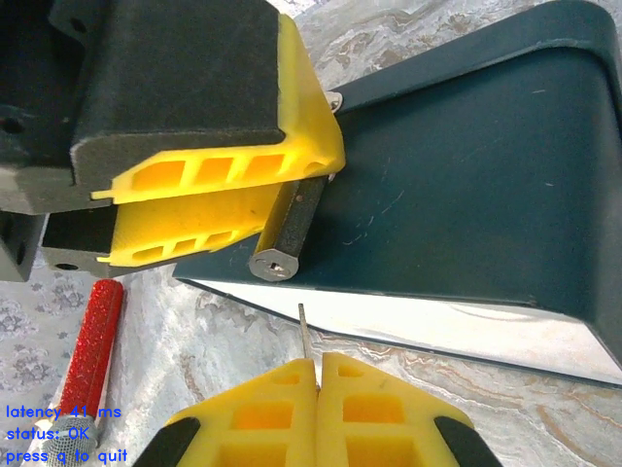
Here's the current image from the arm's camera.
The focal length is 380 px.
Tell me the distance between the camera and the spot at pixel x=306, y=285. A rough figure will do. 112 millimeters
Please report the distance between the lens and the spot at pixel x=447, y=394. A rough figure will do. 194 millimeters
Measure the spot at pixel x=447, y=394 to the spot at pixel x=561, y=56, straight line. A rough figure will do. 164 millimeters
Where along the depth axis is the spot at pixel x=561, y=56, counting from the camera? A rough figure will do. 85 millimeters
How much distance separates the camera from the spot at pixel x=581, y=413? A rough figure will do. 156 millimeters
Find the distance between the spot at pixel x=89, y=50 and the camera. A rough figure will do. 69 millimeters
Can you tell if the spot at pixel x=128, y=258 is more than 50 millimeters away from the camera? Yes
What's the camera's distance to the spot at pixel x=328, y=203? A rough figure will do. 120 millimeters
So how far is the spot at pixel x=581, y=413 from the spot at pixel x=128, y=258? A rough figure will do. 184 millimeters
